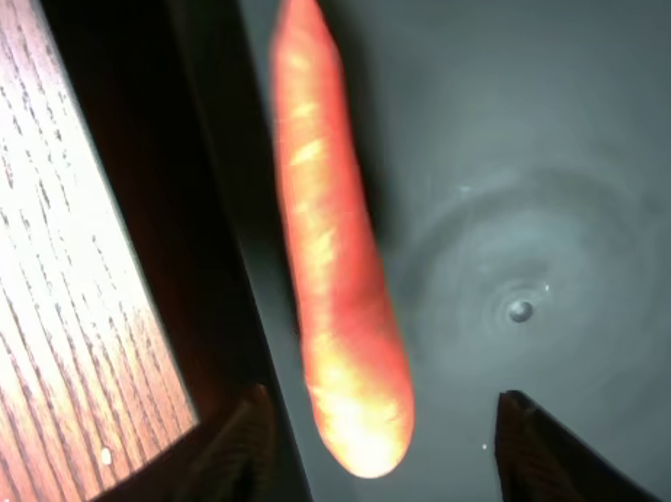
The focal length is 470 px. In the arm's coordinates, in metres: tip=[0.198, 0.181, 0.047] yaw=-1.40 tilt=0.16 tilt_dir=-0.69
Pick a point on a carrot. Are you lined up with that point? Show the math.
Carrot: at (359, 380)
Going straight down, the gripper lands at: (370, 351)
Gap right in the picture ≈ -0.003 m
Gap up in the picture ≈ -0.007 m
Picture right, in the arm's axes = (cos(yaw), sin(yaw)) = (cos(-1.40), sin(-1.40)) = (0.170, -0.985)
Picture up, in the arm's axes = (-sin(yaw), cos(yaw)) = (0.985, 0.170)
Move = gap right * picture right + gap up * picture up = -0.003 * (0.170, -0.985) + (-0.007) * (0.985, 0.170) = (-0.007, 0.002) m
Goal = tip + move = (0.198, 0.181) + (-0.007, 0.002) = (0.191, 0.183) m
Distance to move = sqrt((-0.007)^2 + 0.002^2) = 0.007 m
Lined up (within 0.02 m)? 0.007 < 0.02, so yes
